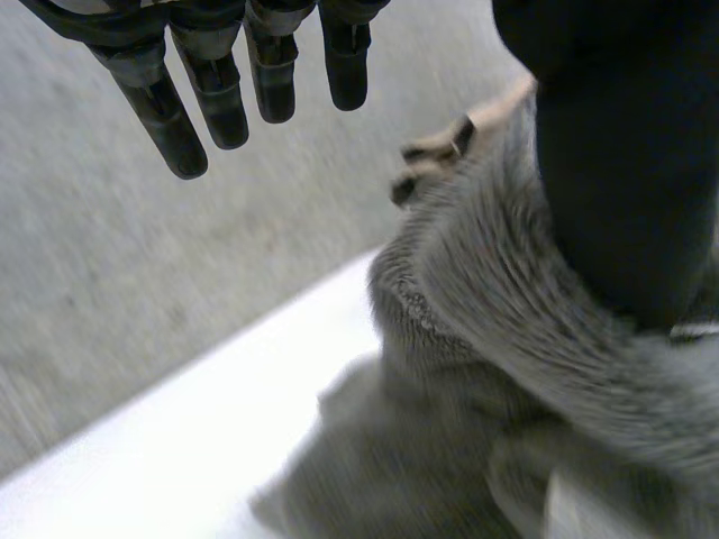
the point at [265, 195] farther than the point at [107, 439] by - 11.6 inches
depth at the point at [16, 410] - 19.3 inches
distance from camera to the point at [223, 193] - 28.0 inches
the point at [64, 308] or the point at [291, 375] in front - the point at [291, 375]
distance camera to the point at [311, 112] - 34.5 inches
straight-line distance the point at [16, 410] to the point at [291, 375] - 12.6 inches
